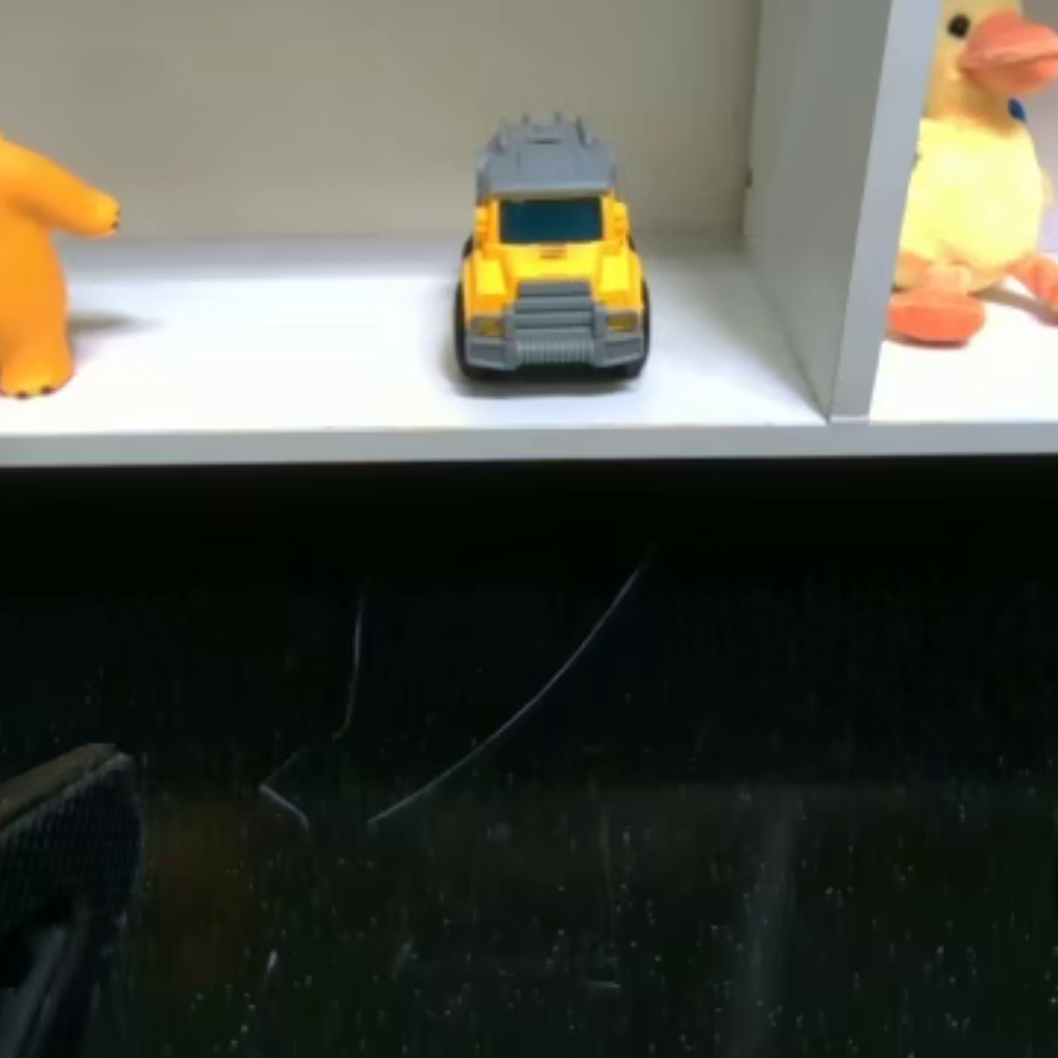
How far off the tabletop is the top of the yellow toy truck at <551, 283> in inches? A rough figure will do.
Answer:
About 6 inches.
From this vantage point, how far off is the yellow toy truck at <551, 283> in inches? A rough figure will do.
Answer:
About 11 inches.
